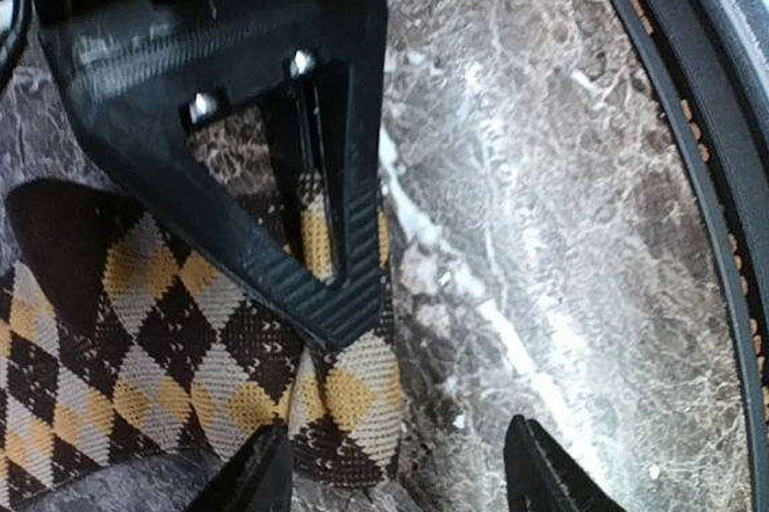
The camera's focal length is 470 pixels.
Moving straight along its axis, the tool tip reaches the level of the brown checked sock seen at (x=114, y=349) after 2.5 centimeters.
The lateral offset of the brown checked sock seen at (x=114, y=349) from the gripper fingertips is 8.3 centimeters to the left.
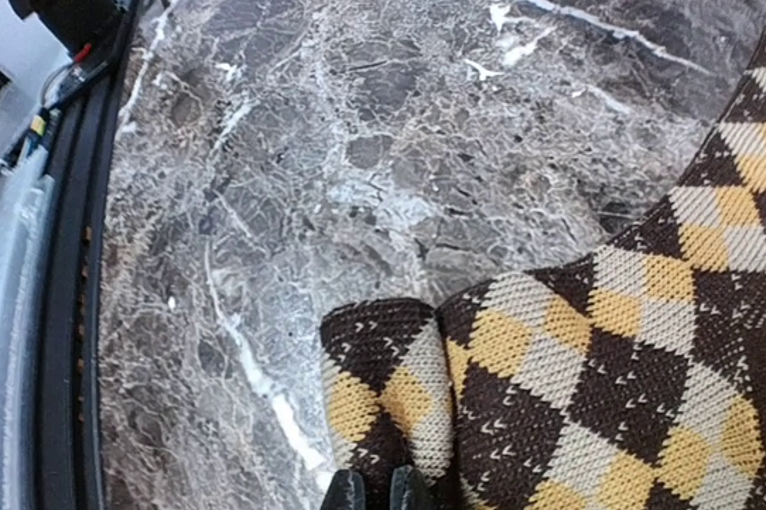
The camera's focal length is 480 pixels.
The lateral offset of the brown checked sock seen at (x=635, y=421) from the gripper fingertips is 5.2 centimeters to the right.
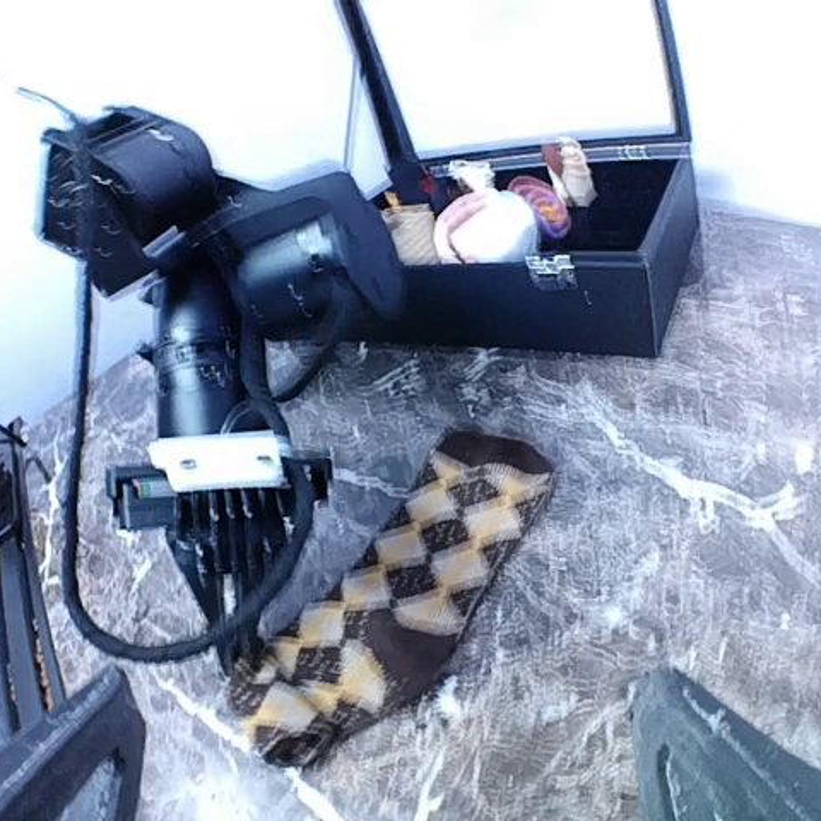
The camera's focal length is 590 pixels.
The lateral offset of the brown checked sock seen at (x=361, y=650) from the gripper fingertips is 1.3 centimeters to the left.
